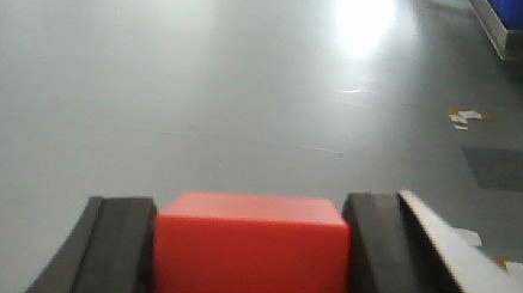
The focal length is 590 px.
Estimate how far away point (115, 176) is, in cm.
150.9
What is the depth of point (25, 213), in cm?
138.4
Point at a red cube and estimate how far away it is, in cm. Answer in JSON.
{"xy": [251, 266], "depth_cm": 9.5}
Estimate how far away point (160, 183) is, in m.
1.50
